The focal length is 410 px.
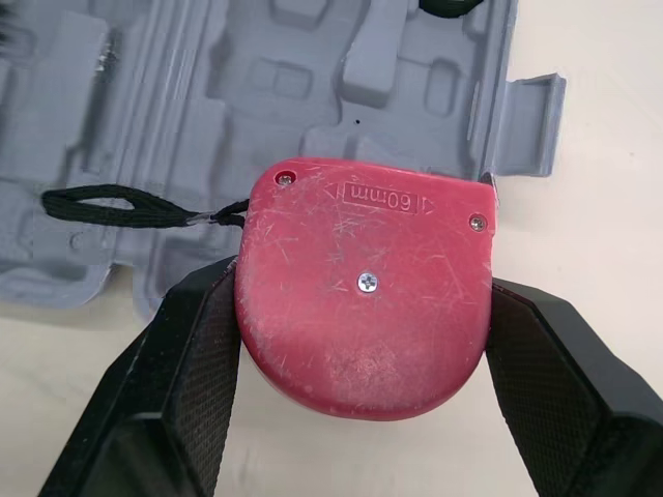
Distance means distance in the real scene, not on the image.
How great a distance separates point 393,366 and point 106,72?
142mm

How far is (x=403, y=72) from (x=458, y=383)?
0.435ft

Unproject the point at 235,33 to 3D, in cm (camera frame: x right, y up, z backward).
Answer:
(-3.9, 8.7, -16.2)

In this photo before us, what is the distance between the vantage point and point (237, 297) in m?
0.09

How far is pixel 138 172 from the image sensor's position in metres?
0.14

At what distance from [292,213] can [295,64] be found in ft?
0.34

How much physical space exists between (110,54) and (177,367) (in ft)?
0.44

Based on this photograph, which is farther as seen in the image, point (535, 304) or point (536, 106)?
point (536, 106)

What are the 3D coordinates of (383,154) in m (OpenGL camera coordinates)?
(0.020, 0.037, -0.158)

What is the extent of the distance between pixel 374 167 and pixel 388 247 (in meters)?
0.02

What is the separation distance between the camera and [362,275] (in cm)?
8.9

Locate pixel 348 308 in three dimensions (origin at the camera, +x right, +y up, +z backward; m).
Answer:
(0.004, -0.012, -0.087)

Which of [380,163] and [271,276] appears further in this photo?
[380,163]

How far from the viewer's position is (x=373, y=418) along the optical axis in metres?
0.08

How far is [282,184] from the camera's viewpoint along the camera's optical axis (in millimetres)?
93

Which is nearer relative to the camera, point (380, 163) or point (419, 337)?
point (419, 337)

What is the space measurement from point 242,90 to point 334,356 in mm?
123

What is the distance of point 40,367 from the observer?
0.497 feet

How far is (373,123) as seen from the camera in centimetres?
16.7

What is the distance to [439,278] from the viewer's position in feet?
0.29

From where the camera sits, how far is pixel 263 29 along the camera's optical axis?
0.17 meters
